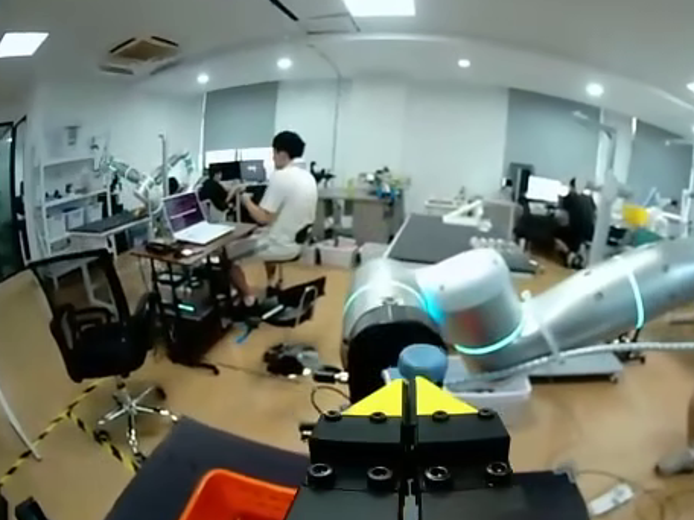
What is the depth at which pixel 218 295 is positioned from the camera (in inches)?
97.63

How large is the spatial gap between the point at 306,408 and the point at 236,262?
1.22 metres

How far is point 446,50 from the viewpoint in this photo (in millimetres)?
2948

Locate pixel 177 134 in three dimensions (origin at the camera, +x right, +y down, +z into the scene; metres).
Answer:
(-3.155, -2.196, 4.949)

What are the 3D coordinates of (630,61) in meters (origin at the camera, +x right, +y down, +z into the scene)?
(2.758, -2.106, 1.843)

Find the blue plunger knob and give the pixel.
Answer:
[420,364]

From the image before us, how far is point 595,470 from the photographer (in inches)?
35.26

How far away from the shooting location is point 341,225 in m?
3.75

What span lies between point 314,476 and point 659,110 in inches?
212.91

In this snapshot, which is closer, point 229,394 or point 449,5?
point 229,394

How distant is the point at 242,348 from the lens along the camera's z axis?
202.9cm

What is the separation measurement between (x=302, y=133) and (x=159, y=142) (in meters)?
2.52

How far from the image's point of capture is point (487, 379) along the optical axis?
13.48 inches

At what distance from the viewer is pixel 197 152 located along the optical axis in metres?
5.57

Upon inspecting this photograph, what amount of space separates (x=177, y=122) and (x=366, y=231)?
4172mm

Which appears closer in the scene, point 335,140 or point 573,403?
point 573,403

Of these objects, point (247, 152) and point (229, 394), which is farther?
point (247, 152)

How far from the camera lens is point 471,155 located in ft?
14.64
